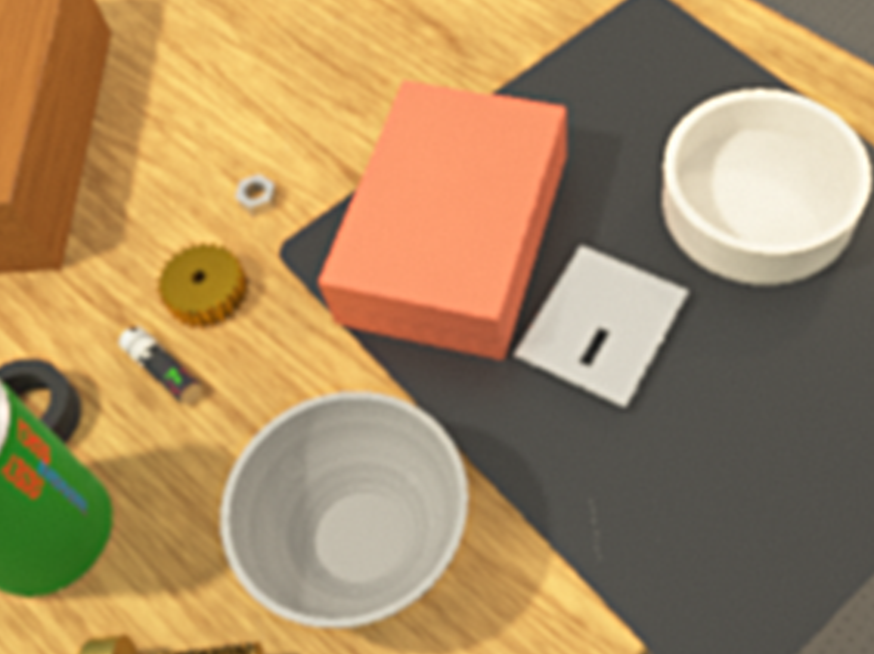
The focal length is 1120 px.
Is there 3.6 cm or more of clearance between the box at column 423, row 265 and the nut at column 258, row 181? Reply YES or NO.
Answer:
YES.
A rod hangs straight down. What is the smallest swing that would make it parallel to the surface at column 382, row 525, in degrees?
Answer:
90 deg.
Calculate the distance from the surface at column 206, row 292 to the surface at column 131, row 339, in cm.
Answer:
4.4 cm.
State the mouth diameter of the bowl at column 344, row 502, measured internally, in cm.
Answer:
10.1 cm.
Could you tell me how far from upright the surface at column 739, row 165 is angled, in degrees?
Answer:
90 deg.
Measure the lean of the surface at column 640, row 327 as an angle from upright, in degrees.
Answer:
90 deg.
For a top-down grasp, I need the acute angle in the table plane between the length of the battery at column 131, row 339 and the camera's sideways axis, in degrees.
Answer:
45 deg.
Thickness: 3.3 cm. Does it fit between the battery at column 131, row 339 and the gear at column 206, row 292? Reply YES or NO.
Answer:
NO.
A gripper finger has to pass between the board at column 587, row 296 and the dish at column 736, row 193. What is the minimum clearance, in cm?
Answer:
2.2 cm.
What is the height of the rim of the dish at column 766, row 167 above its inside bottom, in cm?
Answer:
2.7 cm.
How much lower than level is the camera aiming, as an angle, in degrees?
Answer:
60 deg.
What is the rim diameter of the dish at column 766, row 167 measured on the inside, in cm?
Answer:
9.6 cm.
